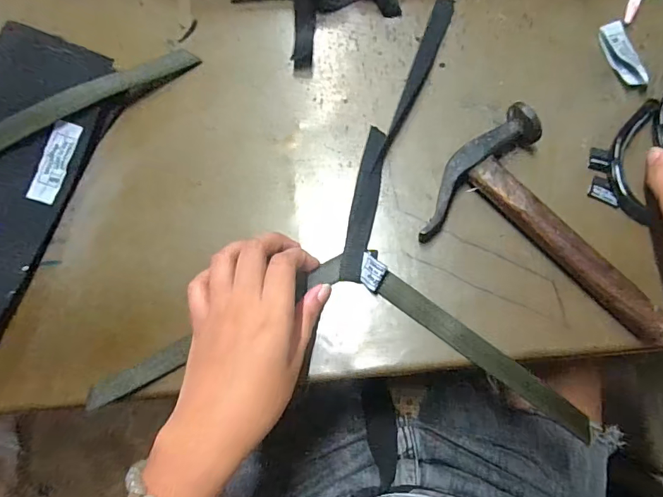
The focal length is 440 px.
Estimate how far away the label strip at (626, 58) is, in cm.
35.0
